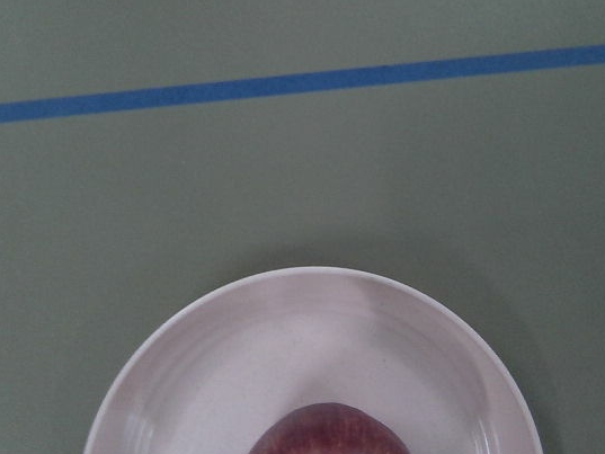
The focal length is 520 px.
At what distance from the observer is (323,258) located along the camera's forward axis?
260 mm

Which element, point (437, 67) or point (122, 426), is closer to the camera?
point (122, 426)

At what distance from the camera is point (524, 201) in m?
0.264

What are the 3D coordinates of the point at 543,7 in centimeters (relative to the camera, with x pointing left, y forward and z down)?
(-12.6, 27.5, -11.4)

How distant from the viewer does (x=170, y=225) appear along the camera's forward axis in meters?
0.260

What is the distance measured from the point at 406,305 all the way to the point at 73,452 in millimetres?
174

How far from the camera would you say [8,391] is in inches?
9.86

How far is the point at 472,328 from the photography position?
0.843 feet

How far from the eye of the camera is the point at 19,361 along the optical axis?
0.252 meters

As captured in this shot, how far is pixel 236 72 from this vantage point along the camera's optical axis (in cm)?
26.8

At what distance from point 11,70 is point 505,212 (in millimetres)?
259

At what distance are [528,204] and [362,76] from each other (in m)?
0.106

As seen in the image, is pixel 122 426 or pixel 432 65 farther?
pixel 432 65

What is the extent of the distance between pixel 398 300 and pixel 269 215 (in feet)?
0.247

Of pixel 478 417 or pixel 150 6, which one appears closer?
pixel 478 417

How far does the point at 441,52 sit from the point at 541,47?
0.052 metres

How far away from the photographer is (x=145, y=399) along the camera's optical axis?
0.236 meters

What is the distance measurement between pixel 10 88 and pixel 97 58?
4.6 cm

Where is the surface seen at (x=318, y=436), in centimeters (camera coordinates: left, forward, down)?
(-0.6, 18.6, 7.5)

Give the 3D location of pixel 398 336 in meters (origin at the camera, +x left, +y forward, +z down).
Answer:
(-0.045, 0.246, 0.052)

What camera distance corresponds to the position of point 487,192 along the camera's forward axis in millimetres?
264
